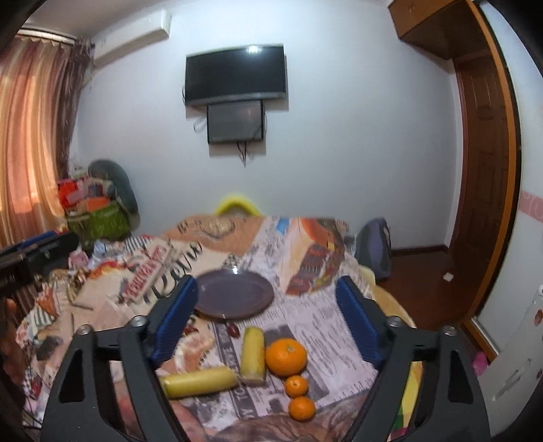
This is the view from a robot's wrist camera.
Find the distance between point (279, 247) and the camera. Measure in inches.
25.5in

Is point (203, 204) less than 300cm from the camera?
Yes

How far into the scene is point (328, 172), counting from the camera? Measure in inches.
57.4in

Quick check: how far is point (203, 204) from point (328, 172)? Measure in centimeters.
96.7cm

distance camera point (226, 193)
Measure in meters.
1.536m

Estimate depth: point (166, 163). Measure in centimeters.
146.2cm

